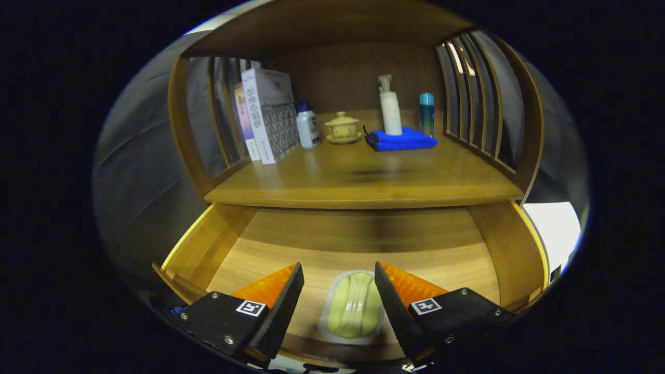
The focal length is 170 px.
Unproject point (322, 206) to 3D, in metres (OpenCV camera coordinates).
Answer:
(-0.017, 0.016, 0.197)

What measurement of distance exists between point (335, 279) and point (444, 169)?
0.243 metres

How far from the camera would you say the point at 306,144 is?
0.368 metres

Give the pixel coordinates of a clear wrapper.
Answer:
(354,306)

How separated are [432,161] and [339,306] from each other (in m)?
0.280

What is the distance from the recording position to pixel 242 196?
229mm

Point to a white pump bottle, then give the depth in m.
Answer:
(389, 106), 0.333 m

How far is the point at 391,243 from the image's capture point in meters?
0.250

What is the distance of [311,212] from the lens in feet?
1.149

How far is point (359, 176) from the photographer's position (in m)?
0.233

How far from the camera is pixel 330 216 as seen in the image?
0.329 meters

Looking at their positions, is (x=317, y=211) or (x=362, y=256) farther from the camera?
(x=317, y=211)

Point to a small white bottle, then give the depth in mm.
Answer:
(307, 124), 341 mm

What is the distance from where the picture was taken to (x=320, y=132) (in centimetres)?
46.9

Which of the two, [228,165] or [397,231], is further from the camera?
[228,165]

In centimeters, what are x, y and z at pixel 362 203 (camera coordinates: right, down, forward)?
(2.8, 1.2, 18.3)

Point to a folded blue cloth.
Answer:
(402, 140)

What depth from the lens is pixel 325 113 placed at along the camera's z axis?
44.1 cm

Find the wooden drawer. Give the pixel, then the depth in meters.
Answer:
(208, 244), 0.223 meters

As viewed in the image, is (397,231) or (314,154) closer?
(397,231)

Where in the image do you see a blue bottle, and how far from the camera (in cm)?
[426,112], 31.1 cm

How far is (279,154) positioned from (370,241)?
0.268 meters

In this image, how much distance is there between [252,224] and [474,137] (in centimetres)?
53.3
